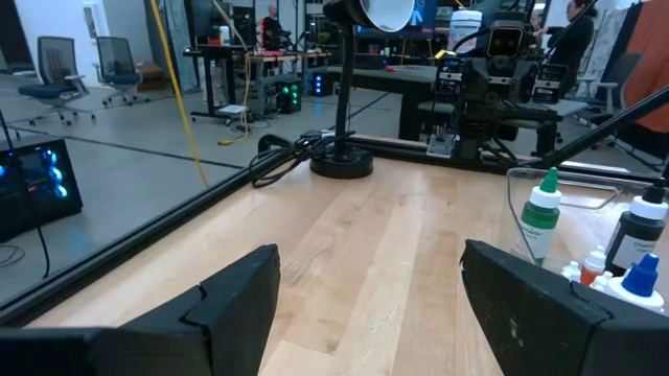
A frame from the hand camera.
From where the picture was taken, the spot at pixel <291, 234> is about 18 in away.
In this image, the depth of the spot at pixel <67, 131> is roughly 151 in.
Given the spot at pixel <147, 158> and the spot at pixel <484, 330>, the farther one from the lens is the spot at pixel <147, 158>.
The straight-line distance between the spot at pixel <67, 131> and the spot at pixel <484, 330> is 195 in.
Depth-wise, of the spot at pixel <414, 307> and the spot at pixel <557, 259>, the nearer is the spot at pixel <414, 307>.
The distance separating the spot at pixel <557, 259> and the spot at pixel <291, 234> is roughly 13 in.
